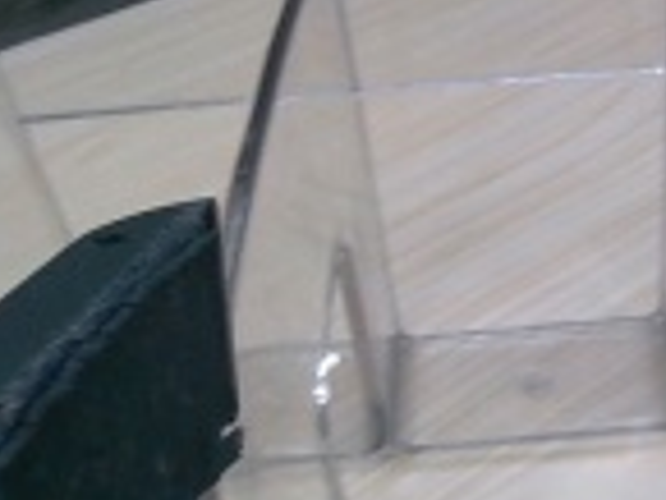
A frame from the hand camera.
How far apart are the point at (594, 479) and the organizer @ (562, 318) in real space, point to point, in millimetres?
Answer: 59
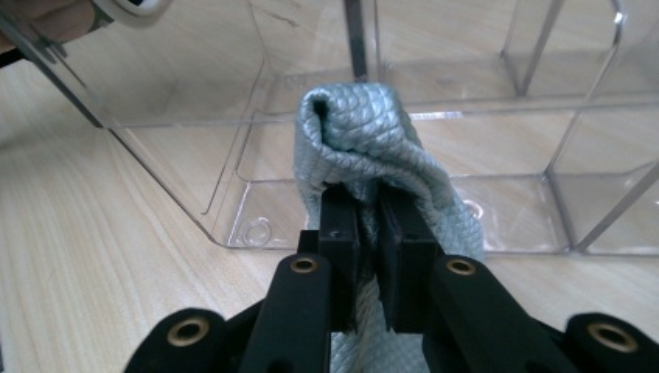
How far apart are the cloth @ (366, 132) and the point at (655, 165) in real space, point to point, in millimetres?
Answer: 166
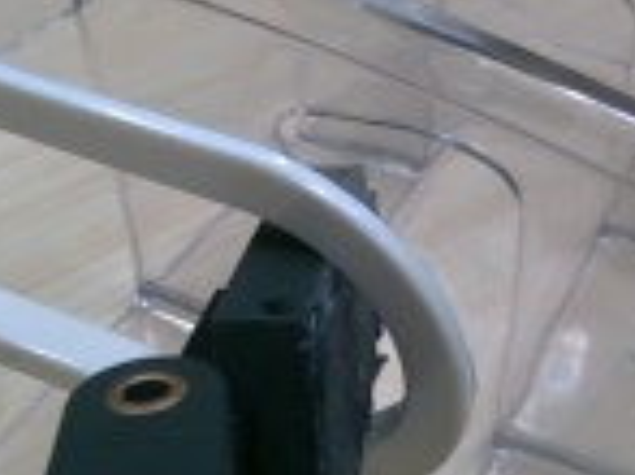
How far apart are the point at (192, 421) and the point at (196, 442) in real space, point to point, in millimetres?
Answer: 3
